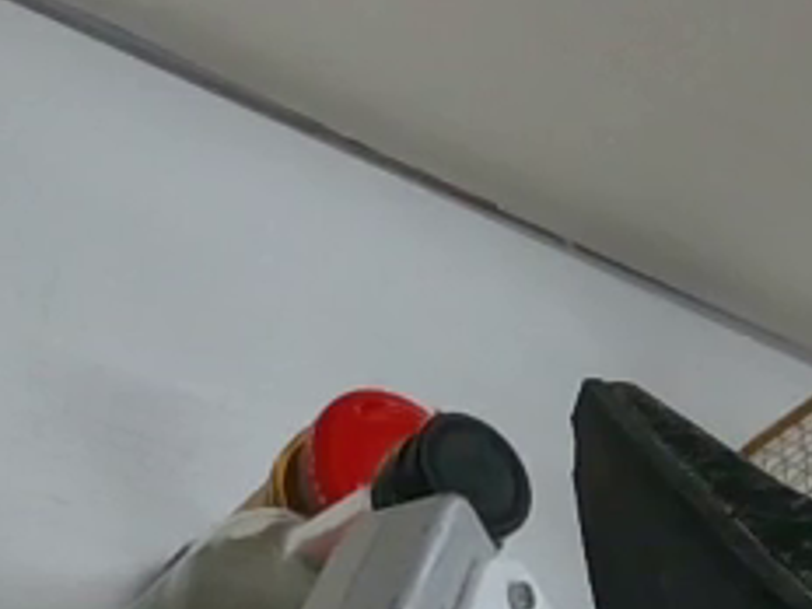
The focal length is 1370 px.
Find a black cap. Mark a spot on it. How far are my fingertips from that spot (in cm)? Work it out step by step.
Where the fingertips would meet: at (255, 407), depth ≈ 14.9 cm
Black cap: at (460, 456), depth ≈ 30.5 cm
Ahead = object depth − fingertip depth = 30.5 − 14.9 = 15.6 cm
Right of the fingertips ≈ 3.9 cm
Down from the fingertips ≈ 2.8 cm
Distance = √(ahead² + right² + down²) = √(15.6² + 3.9² + 2.8²) = 16.3 cm
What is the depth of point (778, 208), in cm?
84.4
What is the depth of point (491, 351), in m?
0.73
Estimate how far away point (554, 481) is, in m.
0.70
